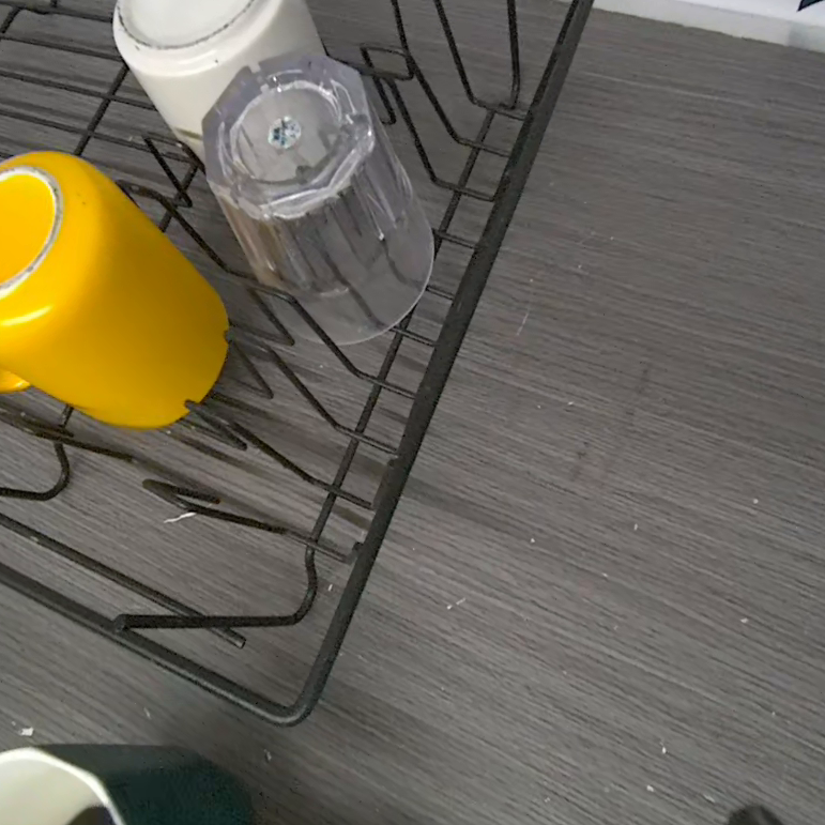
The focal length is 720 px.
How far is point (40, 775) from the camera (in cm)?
21.8
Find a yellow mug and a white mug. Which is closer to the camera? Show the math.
Yellow mug: pixel (76, 301), depth ≈ 25.5 cm
White mug: pixel (211, 11), depth ≈ 29.4 cm
Comparison: 25.5 < 29.4
Closer to the camera: yellow mug
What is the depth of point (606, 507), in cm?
31.5
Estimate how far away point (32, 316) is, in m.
0.252
